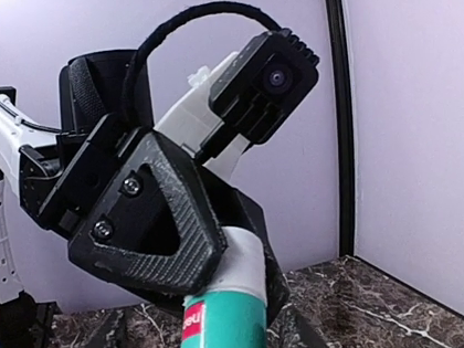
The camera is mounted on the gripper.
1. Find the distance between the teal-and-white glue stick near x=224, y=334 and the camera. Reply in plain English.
8.4 centimetres.
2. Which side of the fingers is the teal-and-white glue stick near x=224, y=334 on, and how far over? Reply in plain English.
It comes to 0.5 centimetres to the right.
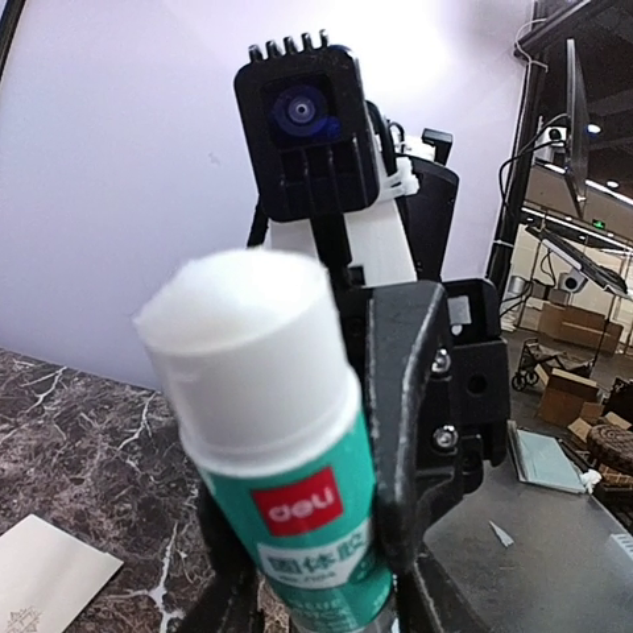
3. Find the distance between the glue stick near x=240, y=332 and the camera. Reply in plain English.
5.2 centimetres.
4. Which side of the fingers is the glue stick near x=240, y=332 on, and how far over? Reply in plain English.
It comes to 1.1 centimetres to the left.
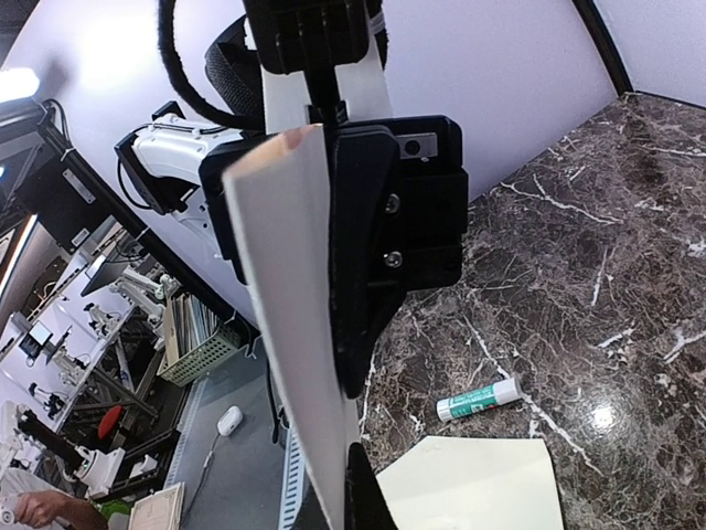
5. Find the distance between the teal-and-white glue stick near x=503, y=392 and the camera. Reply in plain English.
33.3 centimetres.
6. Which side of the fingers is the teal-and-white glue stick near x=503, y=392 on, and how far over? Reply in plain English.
It comes to 15.6 centimetres to the right.
